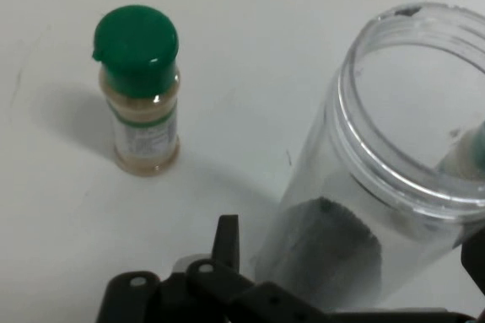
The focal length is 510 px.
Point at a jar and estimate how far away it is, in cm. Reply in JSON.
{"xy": [136, 39], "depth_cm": 22.6}
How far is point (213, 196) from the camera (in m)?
0.31
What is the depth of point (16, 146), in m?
0.30
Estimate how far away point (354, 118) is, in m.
0.13
